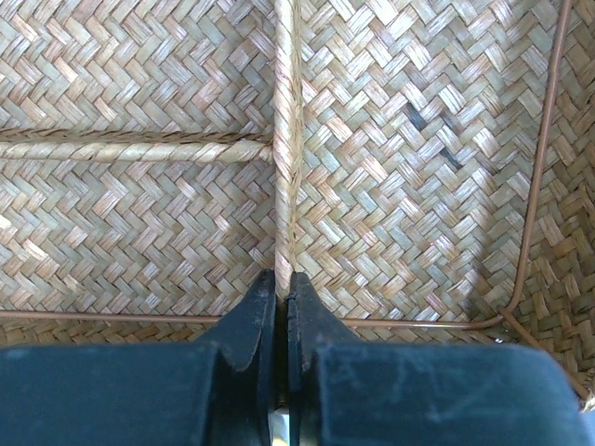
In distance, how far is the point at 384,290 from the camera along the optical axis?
179 mm

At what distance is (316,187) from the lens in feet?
0.554

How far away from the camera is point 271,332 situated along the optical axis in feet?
0.280

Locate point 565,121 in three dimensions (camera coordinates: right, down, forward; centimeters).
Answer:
(10.0, -3.8, 15.1)

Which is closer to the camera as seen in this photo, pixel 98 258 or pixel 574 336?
pixel 574 336

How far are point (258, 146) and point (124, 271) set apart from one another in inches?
3.73

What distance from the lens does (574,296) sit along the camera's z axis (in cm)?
14.6

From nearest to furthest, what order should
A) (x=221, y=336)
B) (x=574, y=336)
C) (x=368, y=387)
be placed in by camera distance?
(x=368, y=387), (x=221, y=336), (x=574, y=336)

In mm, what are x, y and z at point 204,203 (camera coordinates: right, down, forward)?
(-39, -8, 170)

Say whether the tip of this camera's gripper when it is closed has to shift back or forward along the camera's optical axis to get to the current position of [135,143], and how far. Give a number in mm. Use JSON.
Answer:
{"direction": "back", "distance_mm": 20}

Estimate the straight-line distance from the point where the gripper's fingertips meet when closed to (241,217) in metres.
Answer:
0.036

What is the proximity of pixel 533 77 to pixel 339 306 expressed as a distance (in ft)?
0.396

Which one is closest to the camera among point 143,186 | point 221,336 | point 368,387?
point 368,387

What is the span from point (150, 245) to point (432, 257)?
124mm

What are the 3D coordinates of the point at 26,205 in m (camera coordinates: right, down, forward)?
(-0.119, -0.008, 0.171)

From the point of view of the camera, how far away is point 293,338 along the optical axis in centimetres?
8.0

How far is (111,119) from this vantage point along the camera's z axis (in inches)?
6.30

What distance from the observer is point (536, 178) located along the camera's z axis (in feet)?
0.531

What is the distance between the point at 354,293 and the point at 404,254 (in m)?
0.028

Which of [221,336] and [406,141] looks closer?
[221,336]

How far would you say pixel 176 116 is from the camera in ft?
0.522

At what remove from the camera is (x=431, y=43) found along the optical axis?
0.505ft

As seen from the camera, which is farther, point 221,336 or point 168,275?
point 168,275

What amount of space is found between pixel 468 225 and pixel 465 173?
0.022 m

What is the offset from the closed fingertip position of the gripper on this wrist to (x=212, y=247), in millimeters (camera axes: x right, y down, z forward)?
(-31, -8, 26)

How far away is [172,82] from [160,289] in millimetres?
90

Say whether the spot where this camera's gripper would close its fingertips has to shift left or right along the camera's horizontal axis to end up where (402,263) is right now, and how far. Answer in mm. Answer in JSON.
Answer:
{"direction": "right", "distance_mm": 52}
